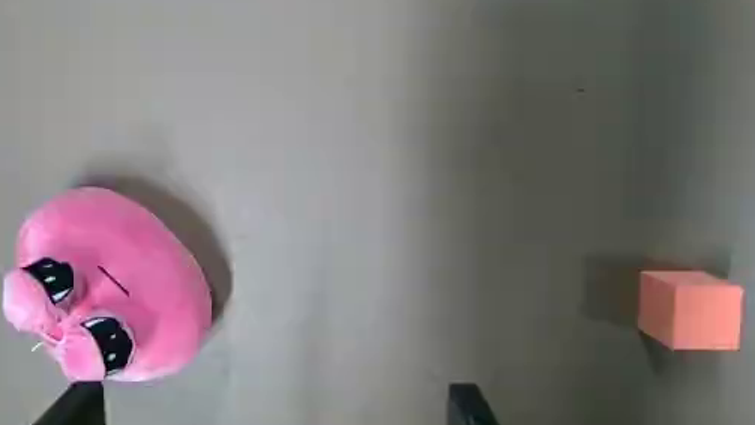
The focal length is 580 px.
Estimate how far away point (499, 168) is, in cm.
58.2
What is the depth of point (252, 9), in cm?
57.2
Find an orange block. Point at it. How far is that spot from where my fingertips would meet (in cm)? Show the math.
Where the fingertips would meet: at (279, 392), depth ≈ 15.6 cm
Orange block: at (689, 311), depth ≈ 53.0 cm
Forward = object depth - fingertip depth = 53.0 - 15.6 = 37.4 cm
Right of the fingertips ≈ 35.7 cm
Down from the fingertips ≈ 4.9 cm
Straight-line distance = sqrt(forward^2 + right^2 + down^2) = sqrt(37.4^2 + 35.7^2 + 4.9^2) = 51.9 cm
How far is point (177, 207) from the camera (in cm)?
59.8
